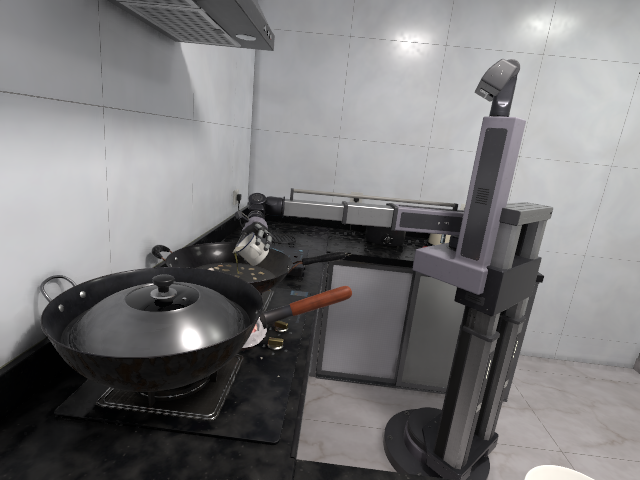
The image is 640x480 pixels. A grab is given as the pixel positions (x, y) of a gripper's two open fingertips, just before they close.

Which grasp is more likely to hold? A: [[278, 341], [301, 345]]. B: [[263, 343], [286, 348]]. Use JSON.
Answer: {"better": "B", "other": "misses"}

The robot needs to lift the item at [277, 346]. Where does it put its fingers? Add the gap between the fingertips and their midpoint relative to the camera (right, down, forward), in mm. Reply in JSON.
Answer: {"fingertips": [[263, 344], [286, 348]], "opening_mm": 65, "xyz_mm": [-124, 294, 1024]}

